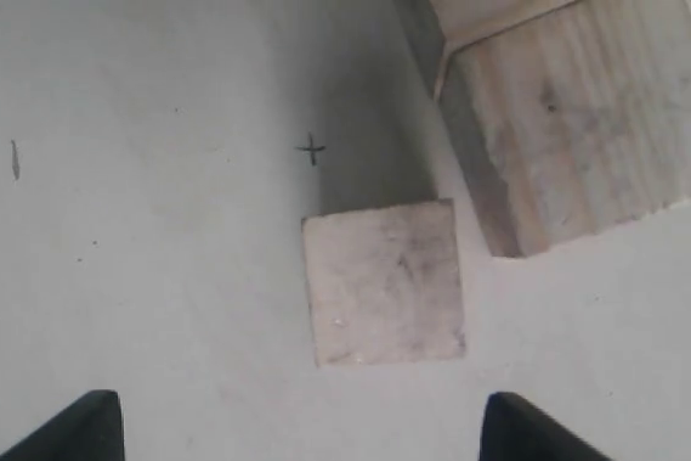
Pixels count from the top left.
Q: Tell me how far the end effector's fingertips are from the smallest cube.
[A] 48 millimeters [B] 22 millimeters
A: [A]
